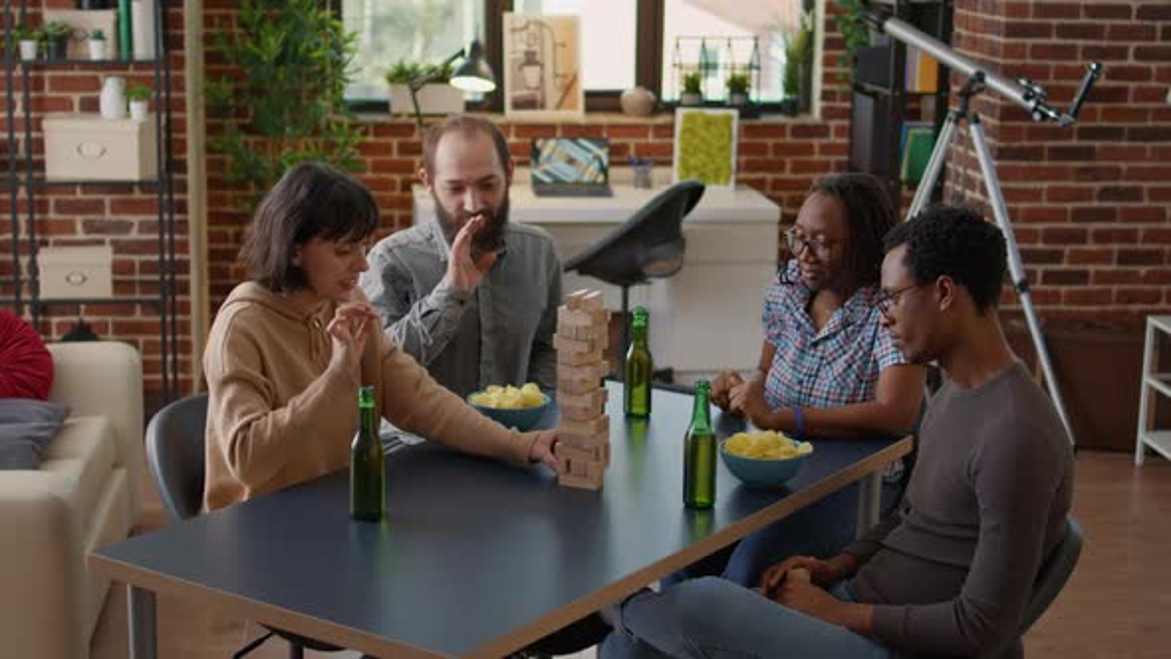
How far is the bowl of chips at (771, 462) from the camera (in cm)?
291.2
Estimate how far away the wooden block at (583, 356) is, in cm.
281.8
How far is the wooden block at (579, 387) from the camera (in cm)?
281.6
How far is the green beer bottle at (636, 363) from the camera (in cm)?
335.7
